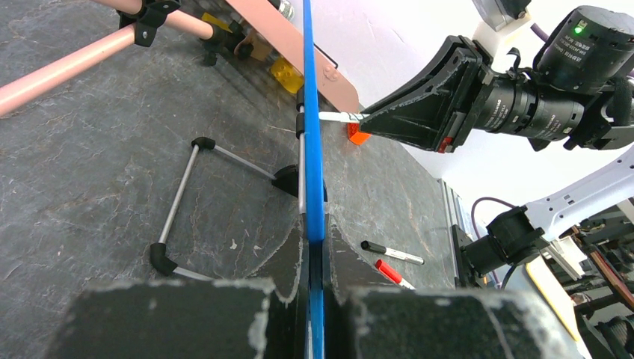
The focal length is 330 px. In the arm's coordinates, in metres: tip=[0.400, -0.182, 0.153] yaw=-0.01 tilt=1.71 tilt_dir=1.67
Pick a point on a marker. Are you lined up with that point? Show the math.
Marker: pixel (368, 246)
Going straight down, the gripper lands at: (193, 333)
Offset right in the picture ≈ 0.192 m
Offset up in the picture ≈ 0.168 m
Picture right, in the arm's axes = (cos(yaw), sin(yaw)) = (cos(-0.01), sin(-0.01)) = (1.000, -0.010)
Picture up, in the arm's axes = (-sin(yaw), cos(yaw)) = (0.010, 1.000)
Move = offset right × picture right + offset up × picture up = 0.192 × (1.000, -0.010) + 0.168 × (0.010, 1.000) = (0.194, 0.166) m
New position = tip + move = (0.400, -0.182) + (0.194, 0.166) = (0.594, -0.016) m
Length of the move = √(0.194² + 0.166²) = 0.255 m
Lined up (within 0.02 m)? 0.255 ≥ 0.02, so no
